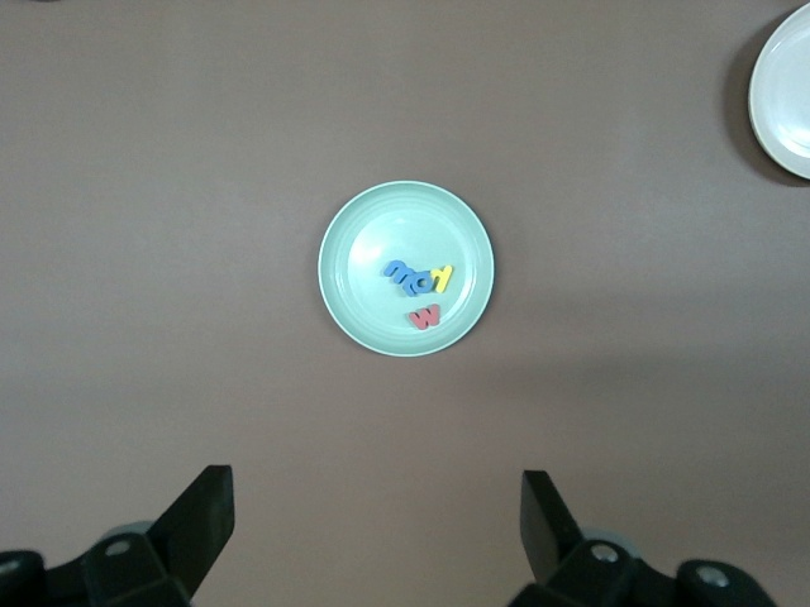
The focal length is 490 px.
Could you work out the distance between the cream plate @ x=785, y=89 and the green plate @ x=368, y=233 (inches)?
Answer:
19.4 in
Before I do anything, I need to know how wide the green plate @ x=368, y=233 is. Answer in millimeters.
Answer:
200 mm
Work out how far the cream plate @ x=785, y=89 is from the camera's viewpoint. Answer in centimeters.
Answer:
54.4 cm
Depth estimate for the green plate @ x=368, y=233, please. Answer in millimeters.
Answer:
575 mm
